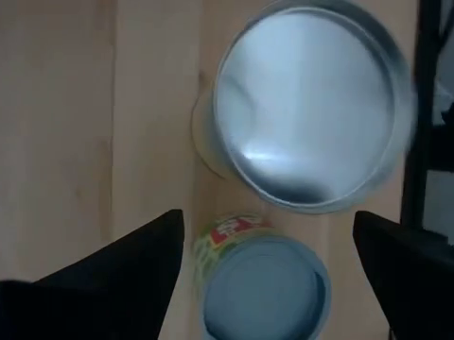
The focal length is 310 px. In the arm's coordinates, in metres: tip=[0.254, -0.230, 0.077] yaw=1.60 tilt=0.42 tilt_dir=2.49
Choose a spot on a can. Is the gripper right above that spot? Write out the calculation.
Can: pixel (261, 279)
Spot straight below the gripper: (227, 201)
Gap right in the picture ≈ 0.003 m
Gap up in the picture ≈ -0.028 m
Picture right, in the arm's axes = (cos(yaw), sin(yaw)) = (cos(1.60), sin(1.60)) = (-0.029, 1.000)
Picture up, in the arm's axes = (-sin(yaw), cos(yaw)) = (-1.000, -0.029)
Move = gap right · picture right + gap up · picture up = 0.003 · (-0.029, 1.000) + (-0.028) · (-1.000, -0.029) = (0.028, 0.004) m
New position = tip + move = (0.254, -0.230) + (0.028, 0.004) = (0.282, -0.226) m
Length of the move = √(0.028² + 0.004²) = 0.028 m
Lined up (within 0.02 m)? 0.028 ≥ 0.02, so no
